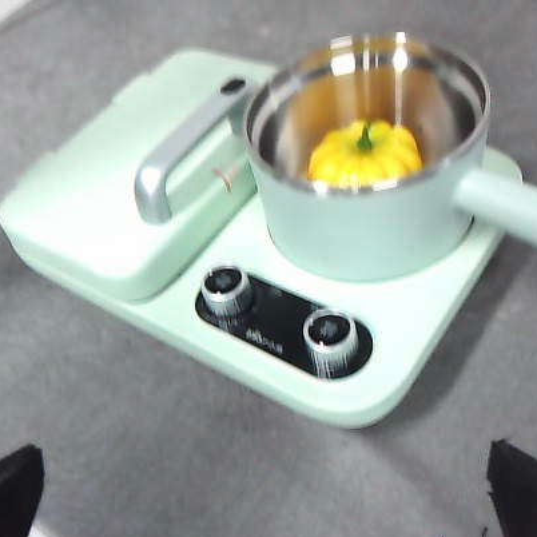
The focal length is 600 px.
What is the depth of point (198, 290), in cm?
43.8
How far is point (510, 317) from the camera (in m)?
0.440
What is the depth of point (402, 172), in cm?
40.7
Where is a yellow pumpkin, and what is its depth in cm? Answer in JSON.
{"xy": [358, 154], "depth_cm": 41.7}
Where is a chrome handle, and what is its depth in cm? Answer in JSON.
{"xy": [222, 106], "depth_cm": 44.5}
